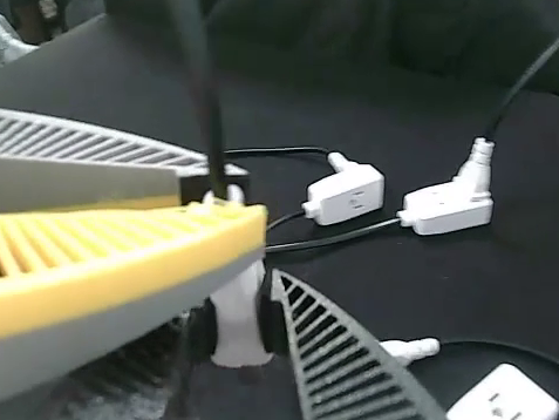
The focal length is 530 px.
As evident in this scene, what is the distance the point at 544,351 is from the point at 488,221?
101 millimetres

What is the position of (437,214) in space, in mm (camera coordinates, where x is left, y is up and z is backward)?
(-104, -3, -355)

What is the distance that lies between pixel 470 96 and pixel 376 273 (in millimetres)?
237

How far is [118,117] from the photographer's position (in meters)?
0.537

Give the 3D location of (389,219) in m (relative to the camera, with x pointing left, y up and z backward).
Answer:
(-0.078, -0.007, -0.379)

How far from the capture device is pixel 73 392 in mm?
87

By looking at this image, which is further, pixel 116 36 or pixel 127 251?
pixel 116 36

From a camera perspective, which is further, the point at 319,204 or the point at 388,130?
the point at 388,130

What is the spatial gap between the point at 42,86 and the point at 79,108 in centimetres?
8.6

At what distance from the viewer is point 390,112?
489mm

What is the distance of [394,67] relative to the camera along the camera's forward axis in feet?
1.786

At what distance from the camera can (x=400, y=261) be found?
1.147ft

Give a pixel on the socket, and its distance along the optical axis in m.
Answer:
(504, 411), 0.259 m

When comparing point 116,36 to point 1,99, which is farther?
point 116,36

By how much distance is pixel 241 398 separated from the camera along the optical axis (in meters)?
0.291

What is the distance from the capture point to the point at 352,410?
86mm

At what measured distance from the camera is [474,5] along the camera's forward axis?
1.633 ft

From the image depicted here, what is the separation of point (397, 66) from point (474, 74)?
0.075 meters
